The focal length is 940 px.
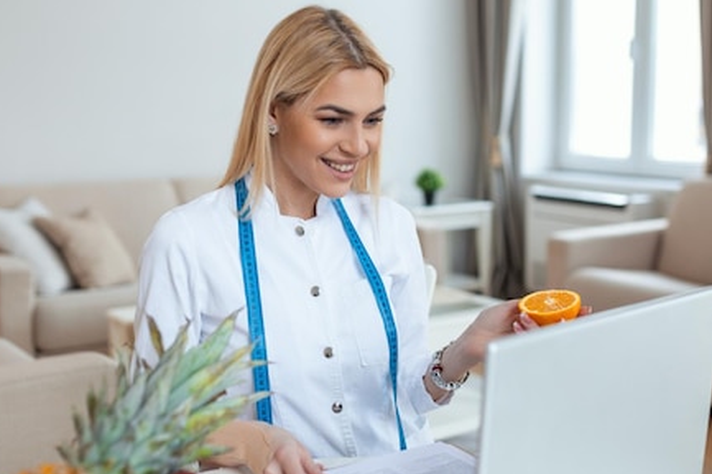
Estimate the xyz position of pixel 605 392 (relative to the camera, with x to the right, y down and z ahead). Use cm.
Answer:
(22, 14, 85)

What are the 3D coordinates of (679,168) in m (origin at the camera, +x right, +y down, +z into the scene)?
(1.71, -0.36, 4.96)

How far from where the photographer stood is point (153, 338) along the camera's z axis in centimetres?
92

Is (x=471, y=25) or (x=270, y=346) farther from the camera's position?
(x=471, y=25)

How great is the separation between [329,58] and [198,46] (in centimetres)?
360

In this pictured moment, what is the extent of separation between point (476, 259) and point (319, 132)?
14.6ft

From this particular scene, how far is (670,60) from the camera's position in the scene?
4.98 metres

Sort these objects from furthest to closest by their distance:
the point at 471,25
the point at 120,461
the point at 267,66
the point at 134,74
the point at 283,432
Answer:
1. the point at 471,25
2. the point at 134,74
3. the point at 267,66
4. the point at 283,432
5. the point at 120,461

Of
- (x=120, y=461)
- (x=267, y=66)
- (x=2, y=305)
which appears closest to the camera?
(x=120, y=461)

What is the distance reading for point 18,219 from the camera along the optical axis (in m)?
4.06

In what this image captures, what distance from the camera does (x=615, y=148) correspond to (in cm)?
541

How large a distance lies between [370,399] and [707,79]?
350cm

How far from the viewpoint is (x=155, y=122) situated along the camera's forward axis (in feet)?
15.7

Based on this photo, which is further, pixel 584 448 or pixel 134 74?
pixel 134 74

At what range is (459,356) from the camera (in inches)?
54.4

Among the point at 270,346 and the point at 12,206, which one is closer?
the point at 270,346

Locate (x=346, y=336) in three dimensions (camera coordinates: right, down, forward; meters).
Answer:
(-0.02, 0.15, 1.48)

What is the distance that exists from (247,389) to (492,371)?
0.74 metres

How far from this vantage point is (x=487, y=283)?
5.49m

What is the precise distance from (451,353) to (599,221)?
3.77 meters

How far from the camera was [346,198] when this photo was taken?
1582mm

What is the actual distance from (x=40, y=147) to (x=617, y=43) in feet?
10.4

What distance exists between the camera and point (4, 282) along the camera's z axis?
3660mm
